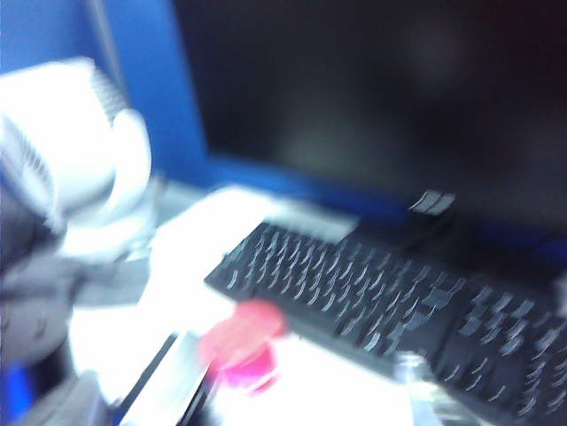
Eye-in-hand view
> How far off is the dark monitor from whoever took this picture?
36.5 cm
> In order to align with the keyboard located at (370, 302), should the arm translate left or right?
right
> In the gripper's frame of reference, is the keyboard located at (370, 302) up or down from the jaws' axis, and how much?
down 23.3 cm
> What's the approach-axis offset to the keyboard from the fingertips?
26.4 cm
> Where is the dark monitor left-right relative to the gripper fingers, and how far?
right 10.4 cm
